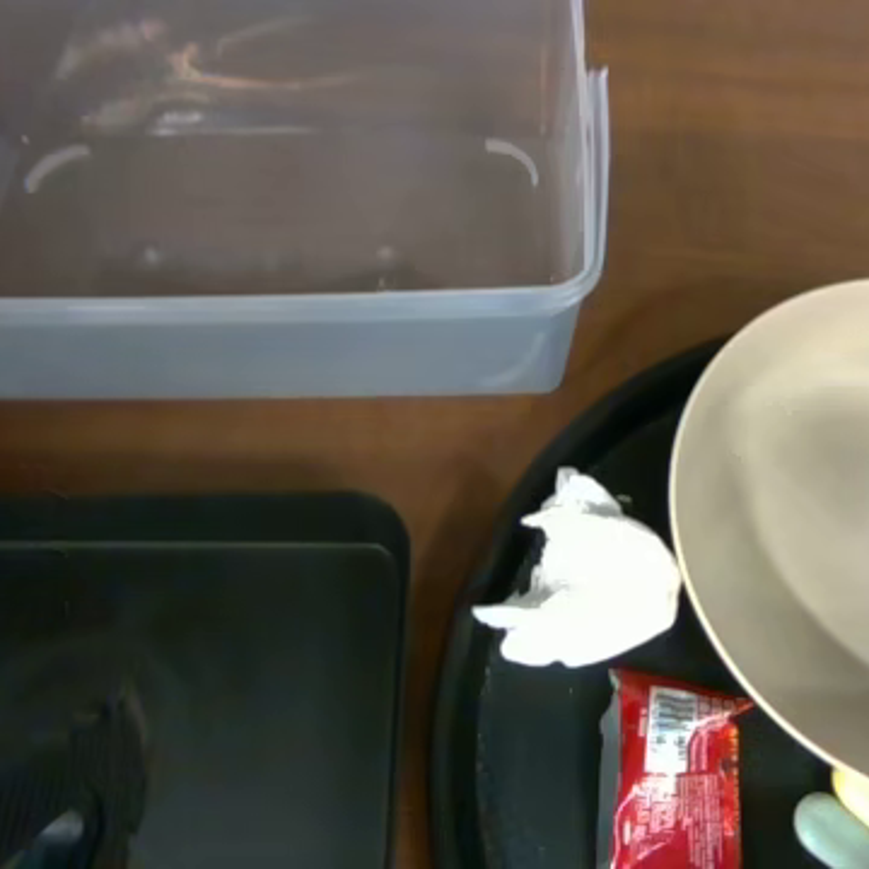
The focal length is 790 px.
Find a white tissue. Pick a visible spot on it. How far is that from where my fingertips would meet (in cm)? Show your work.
Where the fingertips would meet: at (525, 715), depth ≈ 9.5 cm
White tissue: at (580, 580), depth ≈ 28.8 cm
Forward = object depth - fingertip depth = 28.8 - 9.5 = 19.3 cm
Right of the fingertips ≈ 1.8 cm
Down from the fingertips ≈ 1.8 cm
Straight-line distance = sqrt(forward^2 + right^2 + down^2) = sqrt(19.3^2 + 1.8^2 + 1.8^2) = 19.5 cm
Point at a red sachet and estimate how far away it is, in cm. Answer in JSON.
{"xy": [677, 771], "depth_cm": 28.4}
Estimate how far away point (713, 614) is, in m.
0.28
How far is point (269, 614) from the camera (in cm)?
32.1
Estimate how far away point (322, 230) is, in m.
0.40
